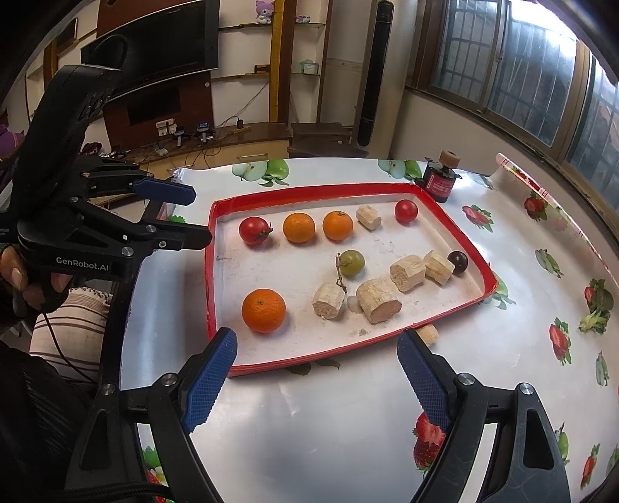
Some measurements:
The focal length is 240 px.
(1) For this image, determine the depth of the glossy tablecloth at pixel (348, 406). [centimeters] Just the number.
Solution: 16.1
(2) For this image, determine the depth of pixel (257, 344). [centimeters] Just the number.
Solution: 18.8
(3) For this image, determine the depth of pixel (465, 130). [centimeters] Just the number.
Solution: 117.5
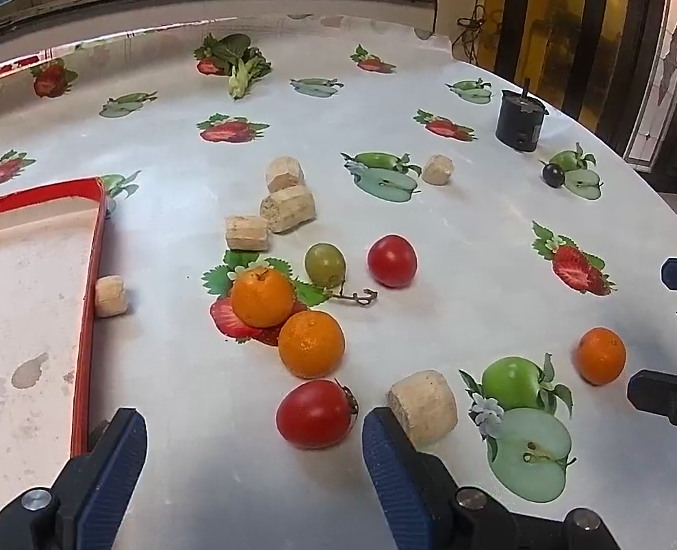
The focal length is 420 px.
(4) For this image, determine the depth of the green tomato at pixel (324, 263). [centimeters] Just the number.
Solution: 25.9
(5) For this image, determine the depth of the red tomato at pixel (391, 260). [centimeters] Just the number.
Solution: 26.5
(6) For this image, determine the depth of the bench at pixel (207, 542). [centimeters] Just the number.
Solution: 14.8
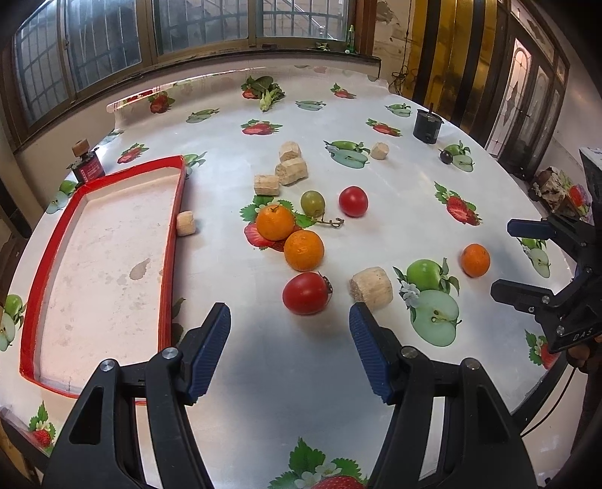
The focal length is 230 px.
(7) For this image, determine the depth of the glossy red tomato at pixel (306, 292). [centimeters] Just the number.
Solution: 16.2
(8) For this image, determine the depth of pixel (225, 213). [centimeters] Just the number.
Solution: 24.9
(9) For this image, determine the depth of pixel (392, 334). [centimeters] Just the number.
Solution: 8.6
